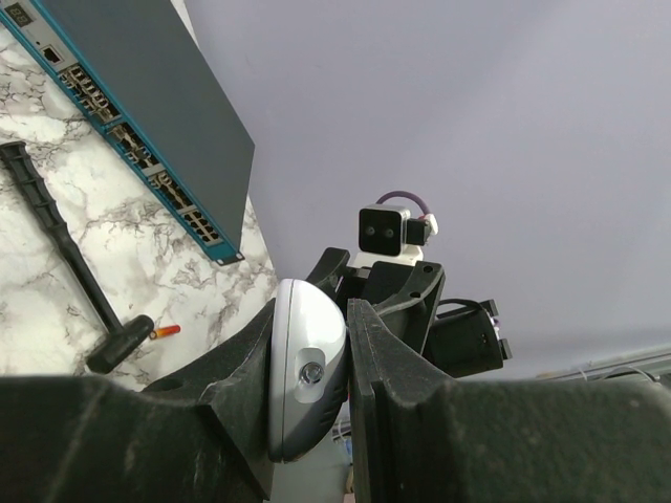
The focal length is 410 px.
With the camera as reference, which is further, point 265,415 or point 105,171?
point 105,171

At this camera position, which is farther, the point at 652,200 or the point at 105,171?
the point at 652,200

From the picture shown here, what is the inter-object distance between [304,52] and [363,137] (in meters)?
0.196

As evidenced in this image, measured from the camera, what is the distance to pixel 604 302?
2.523ft

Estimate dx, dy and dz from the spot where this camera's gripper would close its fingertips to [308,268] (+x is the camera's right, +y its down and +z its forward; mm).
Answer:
(-55, 7, 707)

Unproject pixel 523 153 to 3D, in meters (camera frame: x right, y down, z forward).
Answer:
(0.339, -0.189, 0.747)

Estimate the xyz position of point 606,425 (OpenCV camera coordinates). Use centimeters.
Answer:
(2.2, 1.4, 3.4)

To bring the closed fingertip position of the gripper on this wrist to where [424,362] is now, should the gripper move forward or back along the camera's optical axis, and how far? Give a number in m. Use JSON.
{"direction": "back", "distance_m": 0.060}

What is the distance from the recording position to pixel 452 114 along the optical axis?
75.5cm

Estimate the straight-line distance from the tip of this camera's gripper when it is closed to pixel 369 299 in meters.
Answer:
0.180

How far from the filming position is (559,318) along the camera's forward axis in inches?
31.03

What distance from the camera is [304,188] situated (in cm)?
82.5

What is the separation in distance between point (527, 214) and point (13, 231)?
2.488 ft

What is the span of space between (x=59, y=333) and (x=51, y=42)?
27.0cm

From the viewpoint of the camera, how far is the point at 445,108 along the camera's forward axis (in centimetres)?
75.5

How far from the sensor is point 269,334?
0.108 m

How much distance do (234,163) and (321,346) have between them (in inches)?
23.95

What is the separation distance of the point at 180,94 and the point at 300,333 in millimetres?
549

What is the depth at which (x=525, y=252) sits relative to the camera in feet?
2.552

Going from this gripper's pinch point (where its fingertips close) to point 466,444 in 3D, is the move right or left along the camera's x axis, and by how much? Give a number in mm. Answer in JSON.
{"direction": "right", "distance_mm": 18}

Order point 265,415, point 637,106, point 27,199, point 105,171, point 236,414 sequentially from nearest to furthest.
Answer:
1. point 236,414
2. point 265,415
3. point 27,199
4. point 105,171
5. point 637,106

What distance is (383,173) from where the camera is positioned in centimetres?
79.5

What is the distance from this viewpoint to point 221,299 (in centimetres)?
59.9

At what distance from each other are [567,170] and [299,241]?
1.717 feet

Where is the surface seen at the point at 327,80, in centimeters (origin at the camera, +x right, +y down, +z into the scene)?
(-2.1, -33.6, 78.0)

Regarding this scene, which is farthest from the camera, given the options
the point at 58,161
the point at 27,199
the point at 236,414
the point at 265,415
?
the point at 58,161

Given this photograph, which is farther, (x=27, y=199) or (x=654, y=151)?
(x=654, y=151)
